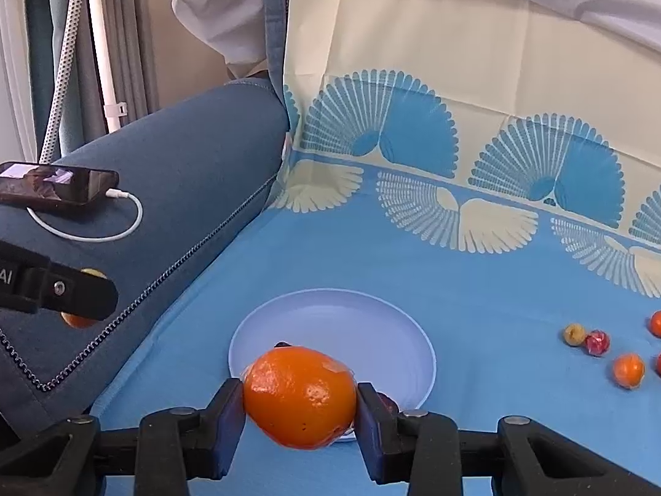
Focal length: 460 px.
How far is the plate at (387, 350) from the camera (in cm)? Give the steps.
True span: about 19.9 cm
Edge pixels: (241, 323), (435, 362)
Span in pixels = sqrt((435 - 241)^2 + (362 - 323)^2) = 198 px
Distance from the camera = focal length * true span / span in pixels = 460 * 19.9 / 198 = 46.2 cm
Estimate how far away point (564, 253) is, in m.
0.614
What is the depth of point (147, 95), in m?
1.078
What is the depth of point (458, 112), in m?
0.673
